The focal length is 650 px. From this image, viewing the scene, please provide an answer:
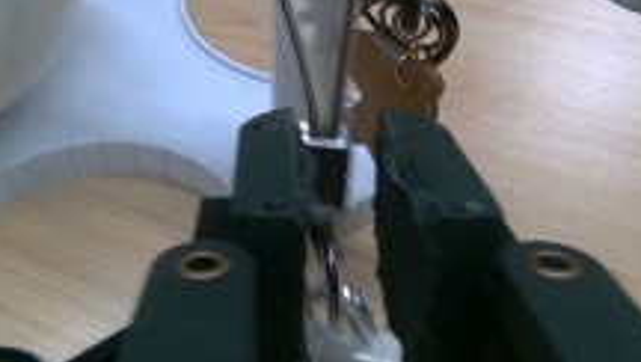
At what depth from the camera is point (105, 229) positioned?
0.20 m

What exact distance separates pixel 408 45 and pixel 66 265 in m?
0.12

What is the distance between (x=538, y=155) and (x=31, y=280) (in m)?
0.17

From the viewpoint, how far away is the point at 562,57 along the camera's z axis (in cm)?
26.1

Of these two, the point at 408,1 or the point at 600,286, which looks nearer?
the point at 600,286

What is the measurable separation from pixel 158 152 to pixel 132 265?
3.7 cm

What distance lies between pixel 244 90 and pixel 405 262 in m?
0.15

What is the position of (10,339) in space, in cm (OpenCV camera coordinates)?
(-8.6, 4.4, 17.8)

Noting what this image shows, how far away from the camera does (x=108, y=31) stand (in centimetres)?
23.7

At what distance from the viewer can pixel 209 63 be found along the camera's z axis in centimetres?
23.0

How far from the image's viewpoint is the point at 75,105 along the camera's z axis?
21.4 cm

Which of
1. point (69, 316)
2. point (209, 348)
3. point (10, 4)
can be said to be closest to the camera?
point (209, 348)

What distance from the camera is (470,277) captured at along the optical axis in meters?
0.08

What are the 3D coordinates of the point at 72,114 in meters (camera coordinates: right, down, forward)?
(-0.083, -0.022, 0.211)

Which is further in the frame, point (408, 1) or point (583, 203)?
point (583, 203)

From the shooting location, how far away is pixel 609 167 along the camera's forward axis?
228 millimetres

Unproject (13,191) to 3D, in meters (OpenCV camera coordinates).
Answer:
(-0.099, 0.003, 0.204)

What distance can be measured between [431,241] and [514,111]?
178 mm

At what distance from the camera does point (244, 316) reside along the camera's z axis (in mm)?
64

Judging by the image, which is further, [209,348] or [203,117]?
[203,117]

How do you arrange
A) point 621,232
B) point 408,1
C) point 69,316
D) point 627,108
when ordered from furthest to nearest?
point 627,108 → point 621,232 → point 69,316 → point 408,1

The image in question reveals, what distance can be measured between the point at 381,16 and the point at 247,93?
0.280 feet

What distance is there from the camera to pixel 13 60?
0.17 meters
